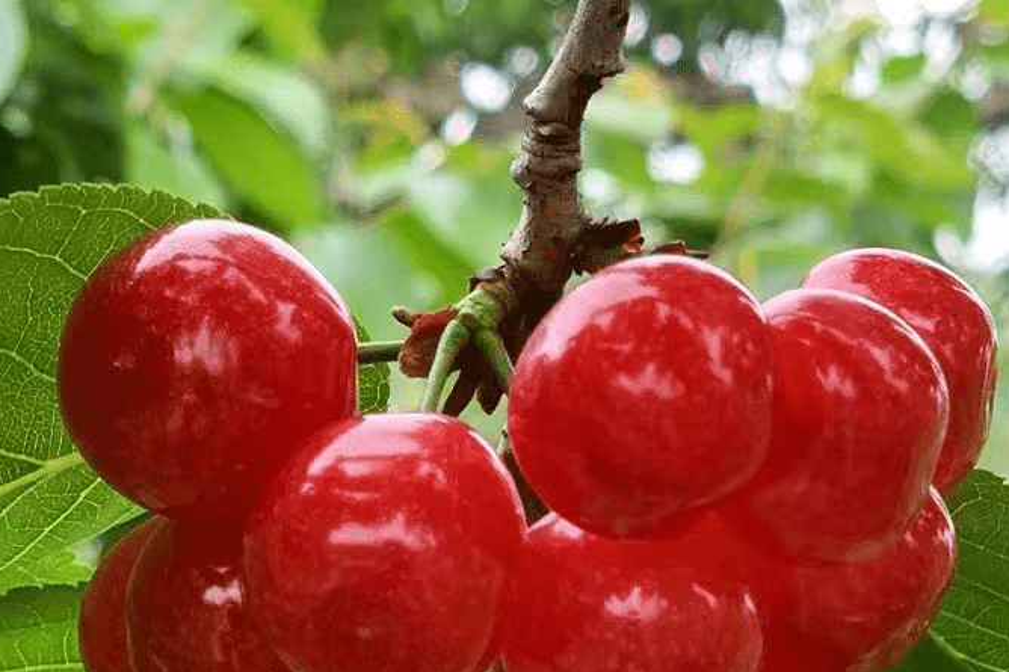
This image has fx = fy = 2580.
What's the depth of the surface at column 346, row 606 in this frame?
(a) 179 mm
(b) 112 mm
a
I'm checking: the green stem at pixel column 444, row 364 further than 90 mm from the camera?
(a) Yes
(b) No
a
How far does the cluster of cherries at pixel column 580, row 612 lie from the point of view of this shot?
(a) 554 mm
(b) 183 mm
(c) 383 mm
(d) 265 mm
b
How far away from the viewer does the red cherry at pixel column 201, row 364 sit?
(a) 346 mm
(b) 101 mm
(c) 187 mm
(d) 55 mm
c
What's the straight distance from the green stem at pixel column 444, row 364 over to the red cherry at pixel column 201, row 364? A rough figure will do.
20 mm
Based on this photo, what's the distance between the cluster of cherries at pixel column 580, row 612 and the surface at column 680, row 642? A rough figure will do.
8 mm
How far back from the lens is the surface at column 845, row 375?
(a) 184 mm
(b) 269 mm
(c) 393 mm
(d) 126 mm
a
